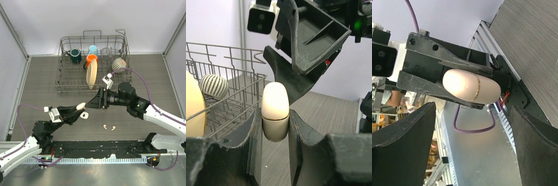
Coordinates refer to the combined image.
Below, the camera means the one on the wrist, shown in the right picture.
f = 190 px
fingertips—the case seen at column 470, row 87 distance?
1.7 cm
